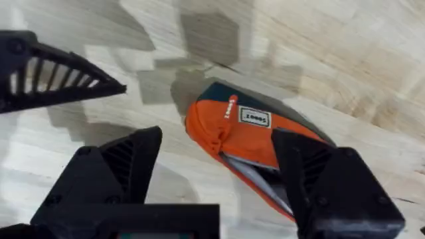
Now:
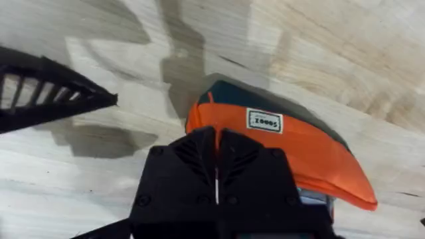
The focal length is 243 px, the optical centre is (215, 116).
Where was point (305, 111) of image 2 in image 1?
[294, 113]
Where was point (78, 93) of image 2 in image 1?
[96, 81]
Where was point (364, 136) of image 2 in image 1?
[353, 139]
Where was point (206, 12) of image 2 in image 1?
[203, 24]
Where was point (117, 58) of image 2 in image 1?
[127, 63]
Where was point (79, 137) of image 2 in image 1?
[92, 133]
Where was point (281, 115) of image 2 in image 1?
[269, 113]
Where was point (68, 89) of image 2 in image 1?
[88, 76]
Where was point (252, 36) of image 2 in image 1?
[243, 45]
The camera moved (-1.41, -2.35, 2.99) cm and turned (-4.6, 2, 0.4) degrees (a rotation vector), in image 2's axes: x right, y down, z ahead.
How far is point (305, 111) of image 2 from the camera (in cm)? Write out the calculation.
Match in image 1: (294, 113)
Lens distortion: small
With the camera's turn undone = (294, 113) rotated by (4.6, -2, -0.4) degrees = (285, 93)
Disparity in x = 285 - 305 = -20 px
Pixels from centre = 285 - 215 = 70 px
Depth = (focal length * move right - pixels from centre * move ahead) / disparity = (243 * (-1.41) - 70 * 2.99) / (-20) = (-342.63 - 209.3) / (-20) = -551.93 / (-20) = 27.6 cm
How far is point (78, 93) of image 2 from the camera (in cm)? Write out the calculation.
Match in image 1: (96, 81)
Lens distortion: small
With the camera's turn undone = (96, 81) rotated by (4.6, -2, -0.4) degrees = (83, 61)
Disparity in y = 61 - 93 = -32 px
Pixels from centre = 61 - 116 = -55 px
Depth = (focal length * move down - pixels from centre * move ahead) / disparity = (243 * (-2.35) - (-55) * 2.99) / (-32) = (-571.05 - (-164.45)) / (-32) = -406.6 / (-32) = 12.7 cm
